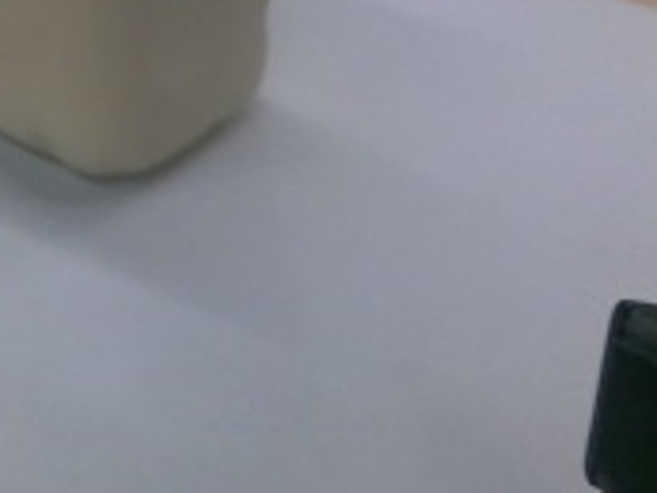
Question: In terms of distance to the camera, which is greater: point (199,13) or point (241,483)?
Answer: Point (199,13), I'd say.

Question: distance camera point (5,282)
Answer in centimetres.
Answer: Somewhere near 19.7 centimeters.

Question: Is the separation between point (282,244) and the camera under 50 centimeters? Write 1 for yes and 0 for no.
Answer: 1

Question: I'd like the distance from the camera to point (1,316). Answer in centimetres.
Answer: The camera is 18.9 centimeters from point (1,316).

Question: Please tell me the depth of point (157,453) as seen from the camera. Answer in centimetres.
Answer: Its depth is about 16.7 centimeters.

